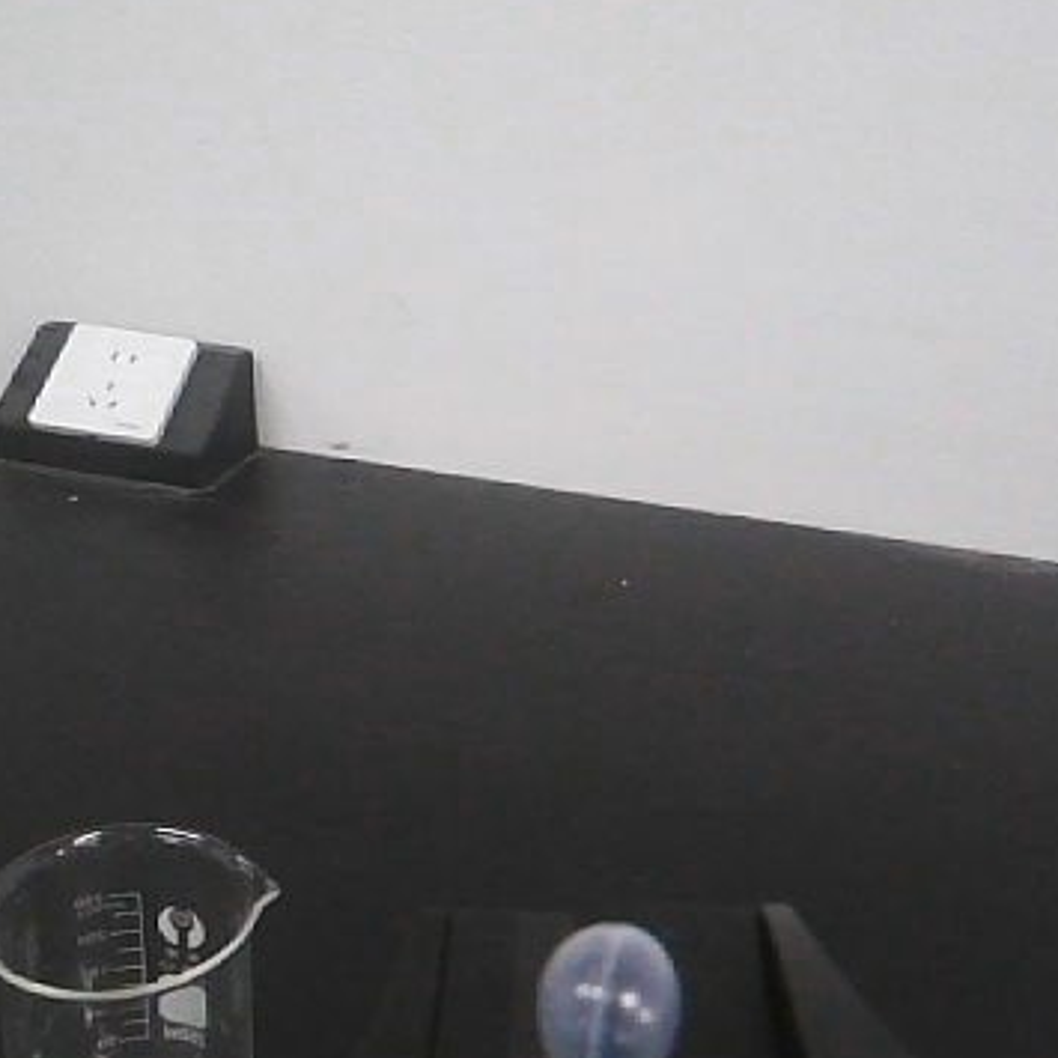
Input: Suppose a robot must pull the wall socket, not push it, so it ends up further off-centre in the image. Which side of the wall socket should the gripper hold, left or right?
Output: left
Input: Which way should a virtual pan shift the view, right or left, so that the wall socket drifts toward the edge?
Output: right
